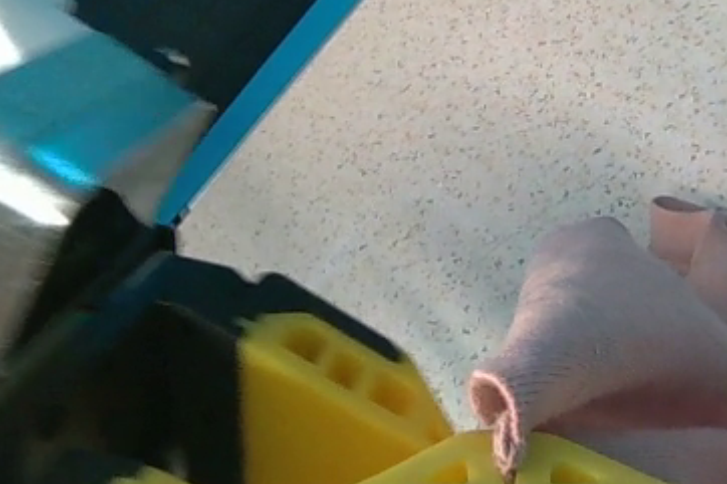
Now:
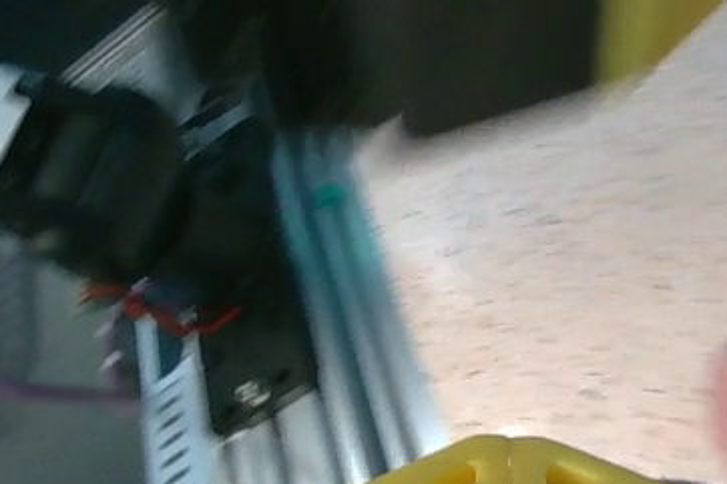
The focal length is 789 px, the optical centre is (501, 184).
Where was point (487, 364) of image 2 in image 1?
out of view
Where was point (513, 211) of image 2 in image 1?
hidden
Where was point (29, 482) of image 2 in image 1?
out of view
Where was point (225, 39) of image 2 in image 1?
moved
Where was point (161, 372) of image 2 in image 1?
out of view
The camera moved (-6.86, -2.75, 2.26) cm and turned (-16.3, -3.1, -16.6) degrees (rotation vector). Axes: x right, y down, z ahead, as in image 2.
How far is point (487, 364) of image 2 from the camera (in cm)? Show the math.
Same point in image 1: out of view, so can't triangulate
Depth by eye ≈ 35.7 cm
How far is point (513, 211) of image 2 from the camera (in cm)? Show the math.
Same point in image 1: hidden, so can't triangulate
Depth by eye ≈ 38.8 cm
